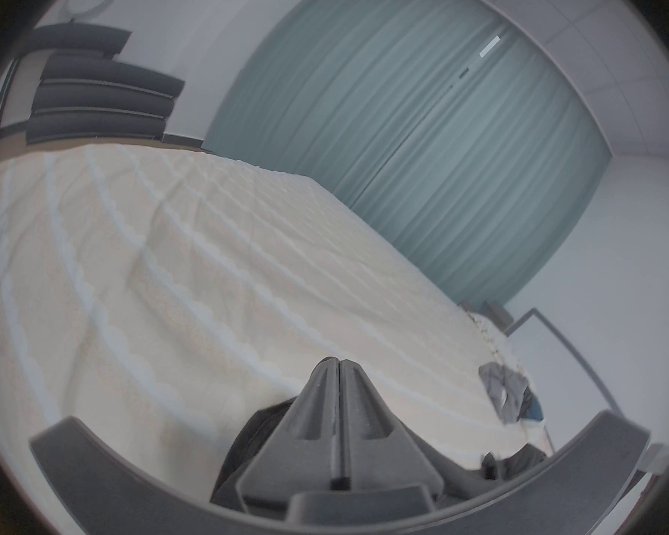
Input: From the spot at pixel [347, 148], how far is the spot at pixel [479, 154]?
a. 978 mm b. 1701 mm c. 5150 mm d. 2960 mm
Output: a.
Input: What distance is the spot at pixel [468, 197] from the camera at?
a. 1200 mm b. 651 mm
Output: a.
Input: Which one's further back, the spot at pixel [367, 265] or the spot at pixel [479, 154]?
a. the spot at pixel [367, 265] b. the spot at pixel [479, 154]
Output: b.
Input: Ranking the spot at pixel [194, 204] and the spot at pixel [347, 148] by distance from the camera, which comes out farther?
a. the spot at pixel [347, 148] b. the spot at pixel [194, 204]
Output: a.
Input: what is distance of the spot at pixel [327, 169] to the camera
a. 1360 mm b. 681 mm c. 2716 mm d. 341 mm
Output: a.
